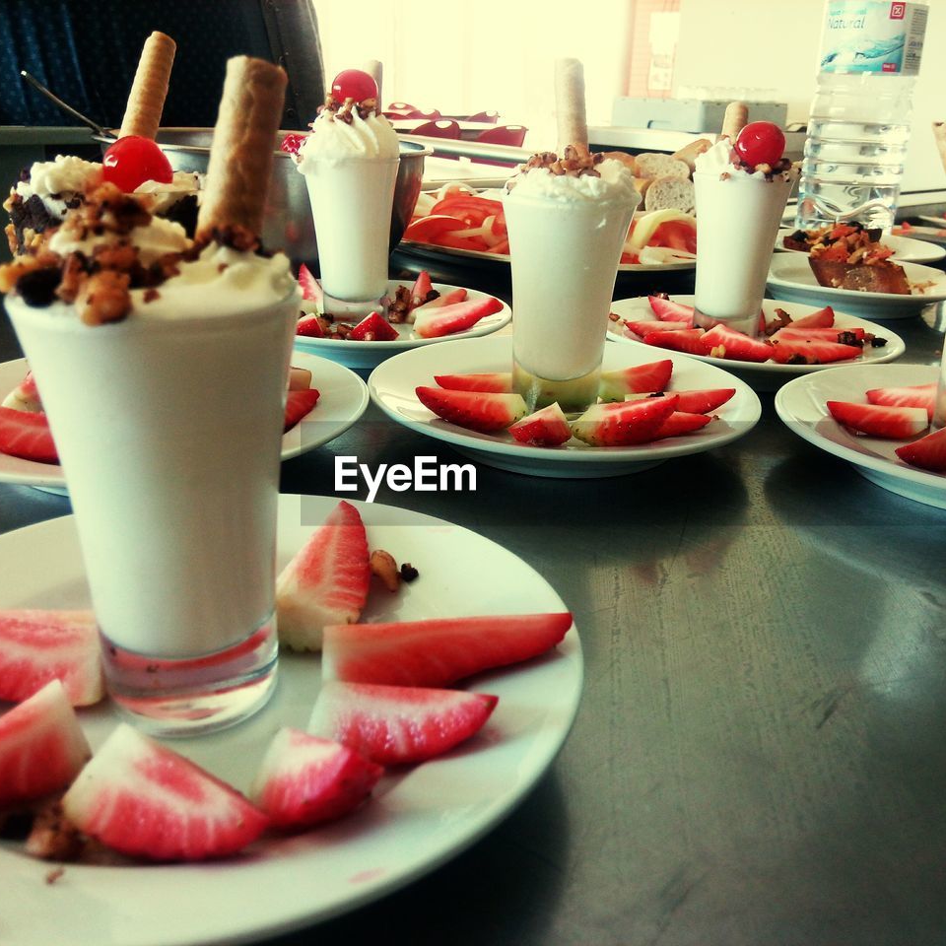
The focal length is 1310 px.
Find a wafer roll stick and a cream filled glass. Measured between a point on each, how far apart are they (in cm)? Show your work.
Wafer roll stick: at (242, 147), depth ≈ 29.2 cm
Cream filled glass: at (563, 273), depth ≈ 49.4 cm
Difference across the image ≈ 8.3 cm
Depth difference = 49.4 - 29.2 = 20.2 cm
Distance = sqrt(difference across the image^2 + depth difference^2) = sqrt(8.3^2 + 20.2^2) = 21.8 cm
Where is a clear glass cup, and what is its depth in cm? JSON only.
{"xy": [172, 497], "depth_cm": 30.3}
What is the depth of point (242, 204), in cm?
29.8
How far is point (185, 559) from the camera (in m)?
0.311
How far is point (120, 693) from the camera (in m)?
0.318
